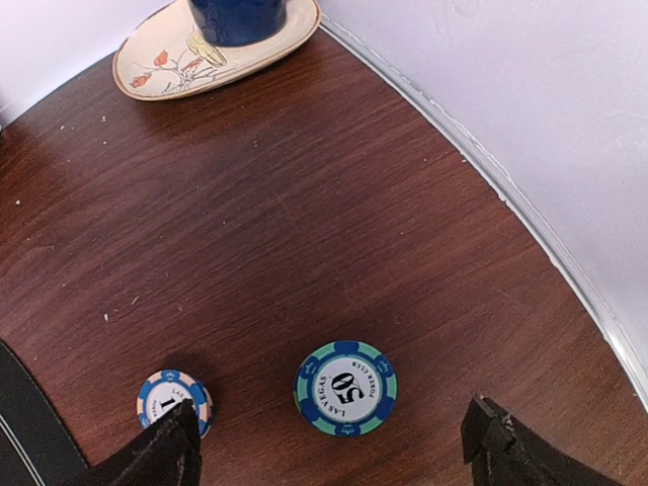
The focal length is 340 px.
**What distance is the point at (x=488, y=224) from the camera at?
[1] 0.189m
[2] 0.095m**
[1] 0.189m

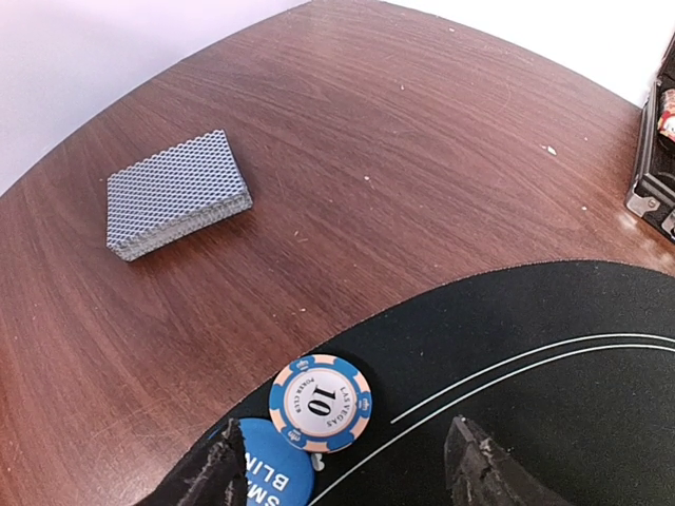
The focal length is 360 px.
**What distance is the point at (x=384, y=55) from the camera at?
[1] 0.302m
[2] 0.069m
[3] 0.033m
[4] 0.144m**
[1] 0.302m

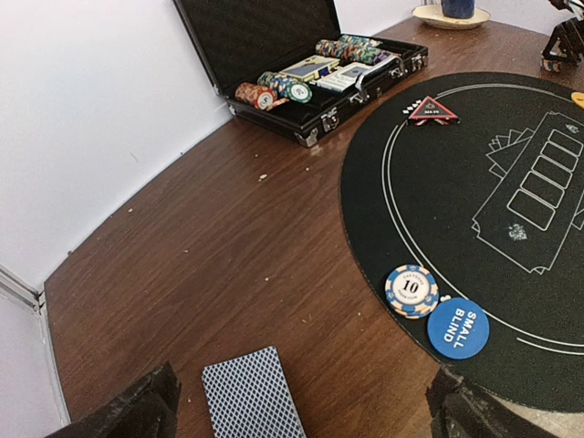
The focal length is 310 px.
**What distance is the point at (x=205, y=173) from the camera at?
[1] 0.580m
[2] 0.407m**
[2] 0.407m

